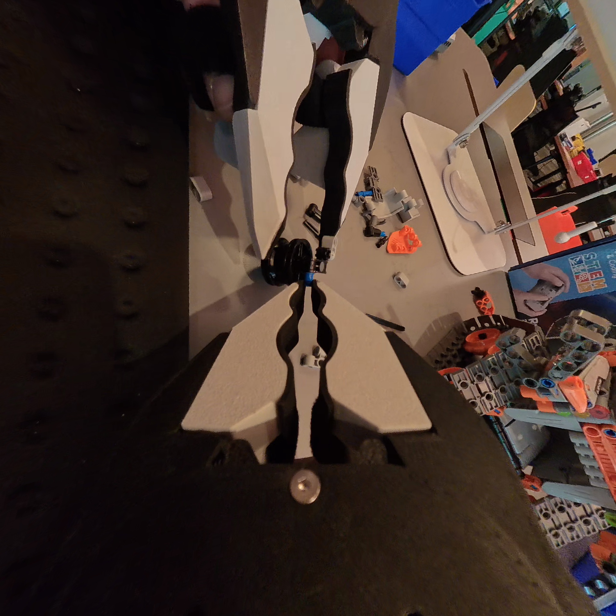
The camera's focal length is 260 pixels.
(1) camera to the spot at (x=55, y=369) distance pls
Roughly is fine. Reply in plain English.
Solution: The spot at (x=55, y=369) appears at a camera distance of 10 cm.
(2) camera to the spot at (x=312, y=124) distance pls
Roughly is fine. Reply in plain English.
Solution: The spot at (x=312, y=124) appears at a camera distance of 16 cm.
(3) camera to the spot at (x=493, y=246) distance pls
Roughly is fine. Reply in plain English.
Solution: The spot at (x=493, y=246) appears at a camera distance of 38 cm.
